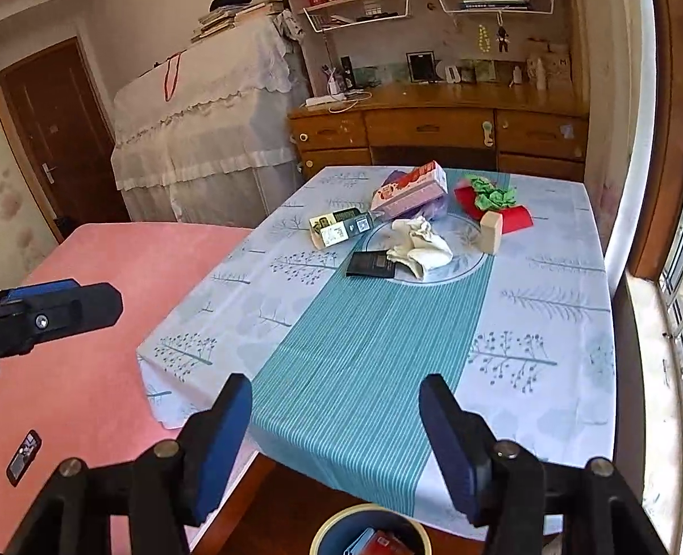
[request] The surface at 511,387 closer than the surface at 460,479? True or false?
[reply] False
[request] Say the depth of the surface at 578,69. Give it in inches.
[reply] About 36.1 inches
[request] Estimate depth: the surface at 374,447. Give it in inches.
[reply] About 12.0 inches
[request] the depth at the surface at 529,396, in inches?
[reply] About 12.0 inches
